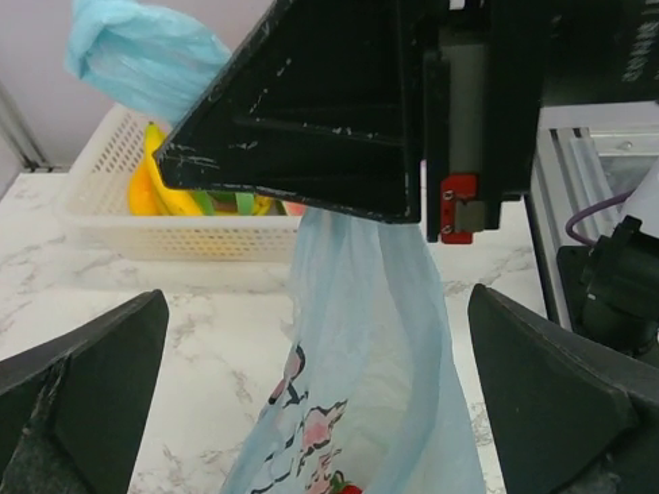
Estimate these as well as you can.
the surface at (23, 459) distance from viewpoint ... 79 mm
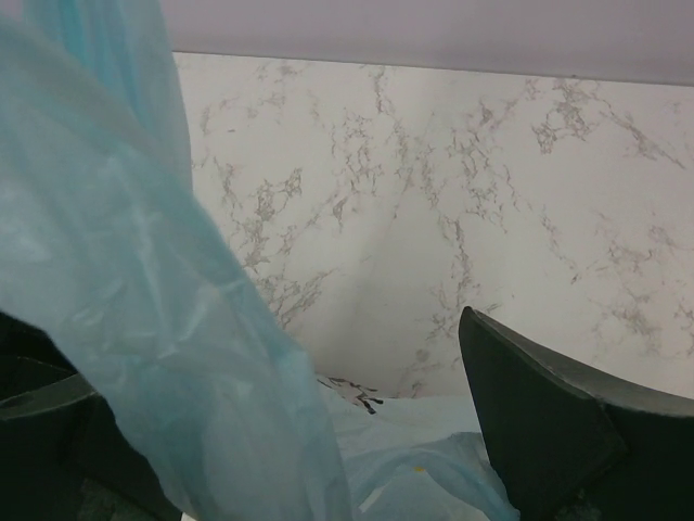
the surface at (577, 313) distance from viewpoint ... 411 mm
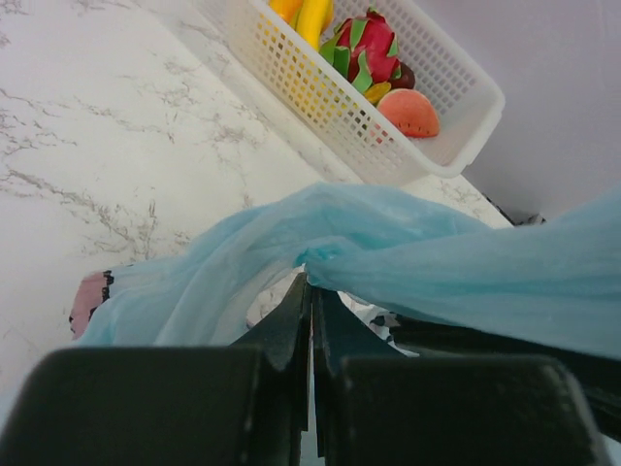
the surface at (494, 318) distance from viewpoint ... 84 mm
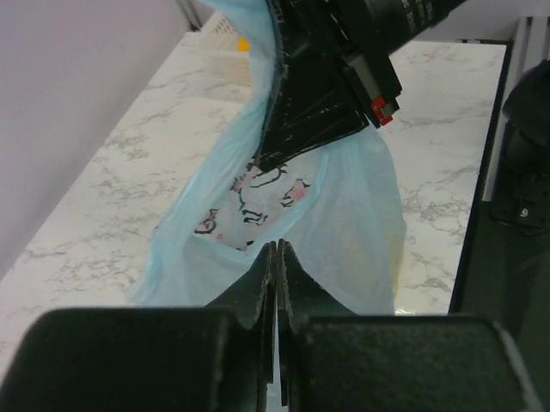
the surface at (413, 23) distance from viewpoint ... 171 mm
